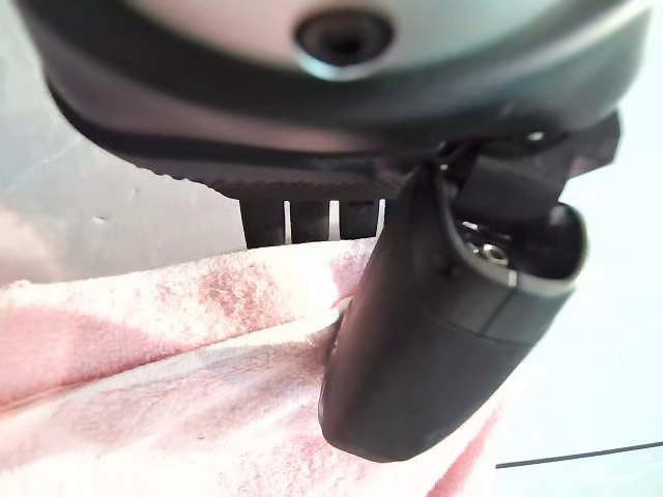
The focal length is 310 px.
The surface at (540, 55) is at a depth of 4.1 cm.
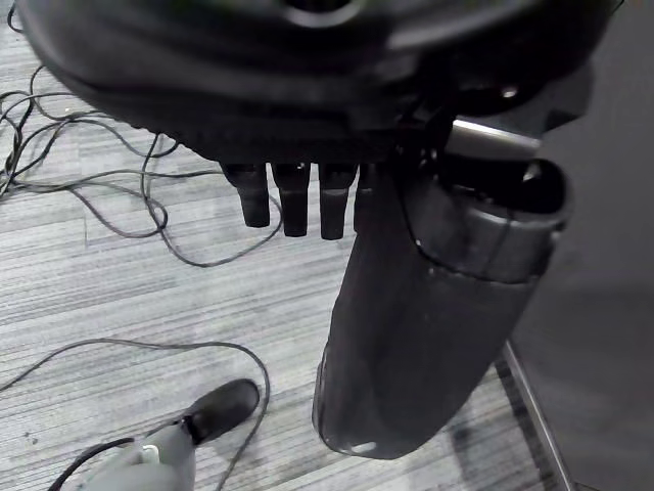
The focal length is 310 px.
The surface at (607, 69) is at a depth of 22.8 cm.
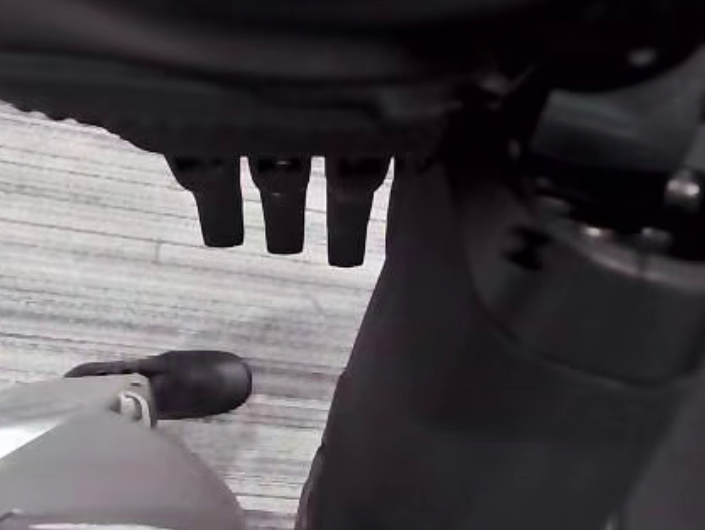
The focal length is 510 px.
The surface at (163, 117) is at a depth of 6.5 cm.
